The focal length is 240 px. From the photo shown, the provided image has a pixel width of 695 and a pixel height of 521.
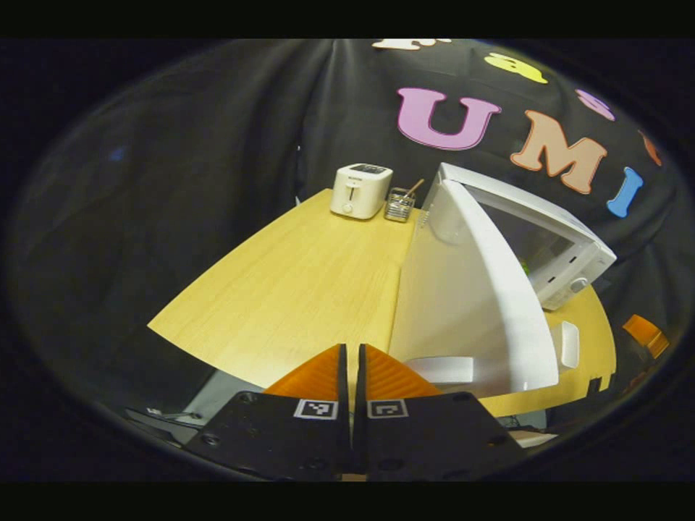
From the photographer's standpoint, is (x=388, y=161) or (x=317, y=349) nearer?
(x=317, y=349)

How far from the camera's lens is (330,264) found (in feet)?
1.54

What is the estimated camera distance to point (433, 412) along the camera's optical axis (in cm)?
6.0

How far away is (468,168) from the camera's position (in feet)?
2.09

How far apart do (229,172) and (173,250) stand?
0.28 meters

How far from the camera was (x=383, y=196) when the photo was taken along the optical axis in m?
0.68

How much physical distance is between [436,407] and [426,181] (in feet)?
2.62

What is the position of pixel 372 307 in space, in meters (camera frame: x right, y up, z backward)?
(0.043, -0.093, -0.392)

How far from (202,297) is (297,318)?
7.05 inches

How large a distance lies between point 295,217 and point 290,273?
0.770 ft

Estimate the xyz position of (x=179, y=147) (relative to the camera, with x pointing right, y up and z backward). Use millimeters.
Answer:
(-363, 279, -341)

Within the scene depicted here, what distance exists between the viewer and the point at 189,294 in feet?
1.13

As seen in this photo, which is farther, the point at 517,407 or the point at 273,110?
the point at 273,110

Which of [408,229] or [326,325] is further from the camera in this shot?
[408,229]

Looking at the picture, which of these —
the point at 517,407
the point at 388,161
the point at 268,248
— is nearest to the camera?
the point at 517,407

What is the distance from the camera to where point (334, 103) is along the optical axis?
61.4 cm

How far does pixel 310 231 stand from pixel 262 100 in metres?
0.46

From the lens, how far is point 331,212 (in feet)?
2.14

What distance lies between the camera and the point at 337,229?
1.905ft

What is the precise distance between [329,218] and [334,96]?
1.653ft

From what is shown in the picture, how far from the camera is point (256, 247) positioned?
0.48m

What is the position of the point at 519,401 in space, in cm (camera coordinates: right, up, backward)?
(28.8, -26.9, -23.3)

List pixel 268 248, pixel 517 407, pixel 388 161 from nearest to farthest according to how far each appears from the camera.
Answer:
pixel 517 407
pixel 268 248
pixel 388 161
